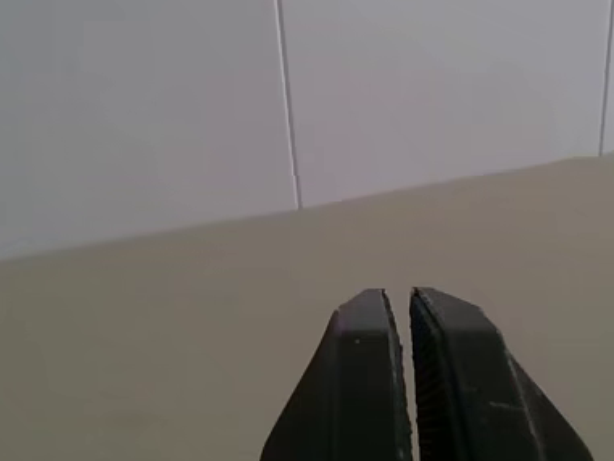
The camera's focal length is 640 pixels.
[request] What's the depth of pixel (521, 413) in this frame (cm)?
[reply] 6.6 cm.
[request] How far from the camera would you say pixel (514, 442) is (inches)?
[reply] 2.5 in.
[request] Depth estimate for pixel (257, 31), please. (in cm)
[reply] 60.1 cm.
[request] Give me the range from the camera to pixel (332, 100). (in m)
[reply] 0.643 m.
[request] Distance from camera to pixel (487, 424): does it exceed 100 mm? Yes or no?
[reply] No.
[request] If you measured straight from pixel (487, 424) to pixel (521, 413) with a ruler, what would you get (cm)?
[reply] 0.4 cm.
